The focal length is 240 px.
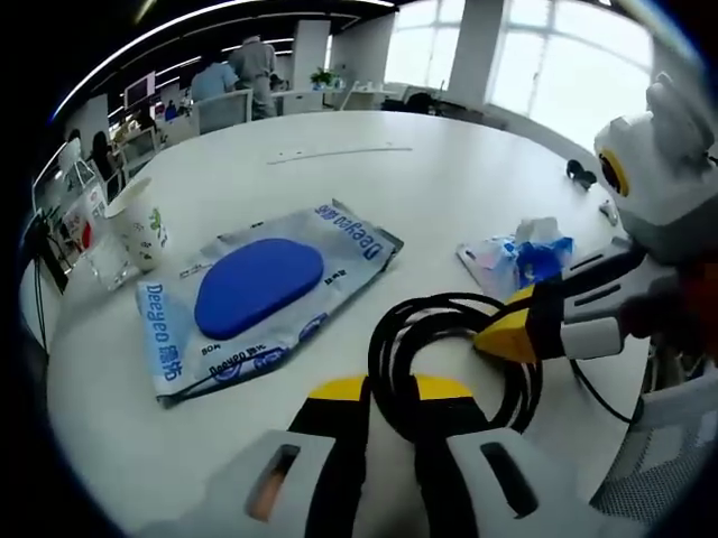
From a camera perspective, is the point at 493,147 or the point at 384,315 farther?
the point at 493,147

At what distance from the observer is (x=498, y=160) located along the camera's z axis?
20.78 inches

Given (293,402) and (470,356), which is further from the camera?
(470,356)

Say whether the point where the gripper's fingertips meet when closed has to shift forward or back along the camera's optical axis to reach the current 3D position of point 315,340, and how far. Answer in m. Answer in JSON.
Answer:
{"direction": "forward", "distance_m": 0.023}

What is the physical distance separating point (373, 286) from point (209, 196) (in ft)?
0.921

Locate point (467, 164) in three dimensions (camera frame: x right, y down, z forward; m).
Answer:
(0.180, -0.240, 0.442)

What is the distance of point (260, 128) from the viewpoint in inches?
21.94

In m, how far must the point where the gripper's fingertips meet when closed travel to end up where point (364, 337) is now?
0.032

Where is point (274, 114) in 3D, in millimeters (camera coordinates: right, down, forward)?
(-1146, -1722, 1897)

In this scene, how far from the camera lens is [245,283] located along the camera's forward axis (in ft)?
0.512

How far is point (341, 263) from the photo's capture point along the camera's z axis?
0.610 ft

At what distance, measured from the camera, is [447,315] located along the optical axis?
16.0cm

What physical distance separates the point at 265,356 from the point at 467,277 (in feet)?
0.568

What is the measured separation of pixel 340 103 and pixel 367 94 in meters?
1.175

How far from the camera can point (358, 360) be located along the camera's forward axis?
142 mm

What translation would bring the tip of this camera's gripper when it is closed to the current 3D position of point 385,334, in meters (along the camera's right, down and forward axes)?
(0.004, -0.014, 0.024)

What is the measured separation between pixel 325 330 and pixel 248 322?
5.4 centimetres

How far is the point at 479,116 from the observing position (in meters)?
1.853

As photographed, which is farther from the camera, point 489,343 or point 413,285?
point 413,285

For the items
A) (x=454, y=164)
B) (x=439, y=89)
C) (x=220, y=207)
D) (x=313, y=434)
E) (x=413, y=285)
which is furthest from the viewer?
(x=439, y=89)

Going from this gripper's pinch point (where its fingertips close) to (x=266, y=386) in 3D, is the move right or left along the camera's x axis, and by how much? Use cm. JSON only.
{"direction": "left", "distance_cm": 6.7}

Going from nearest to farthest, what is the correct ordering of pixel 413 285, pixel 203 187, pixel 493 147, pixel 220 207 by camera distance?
pixel 413 285 < pixel 220 207 < pixel 203 187 < pixel 493 147

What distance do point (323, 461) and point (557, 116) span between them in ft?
9.068

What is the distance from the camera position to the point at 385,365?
0.134 m

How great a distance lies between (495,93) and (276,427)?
314.2 cm

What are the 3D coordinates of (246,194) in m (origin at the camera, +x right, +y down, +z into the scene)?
(-0.181, -0.110, 0.266)

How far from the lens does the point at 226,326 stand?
132 mm
